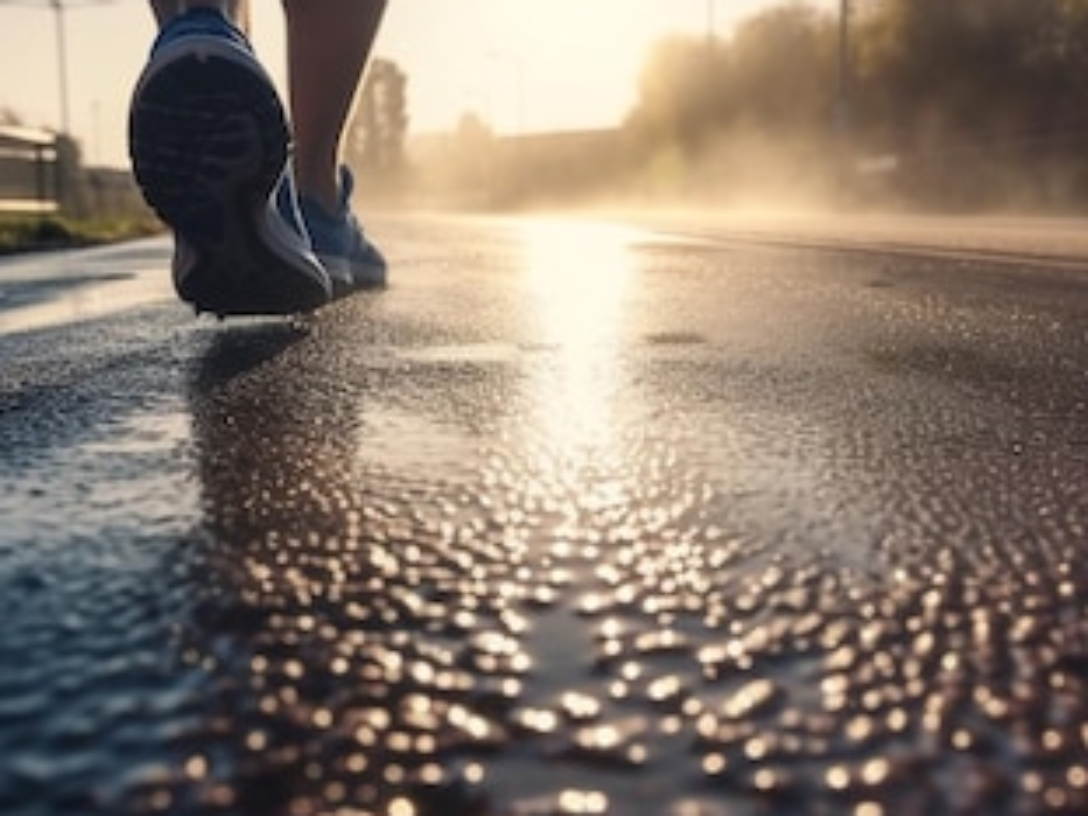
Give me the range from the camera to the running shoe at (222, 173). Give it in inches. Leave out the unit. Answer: 61.1
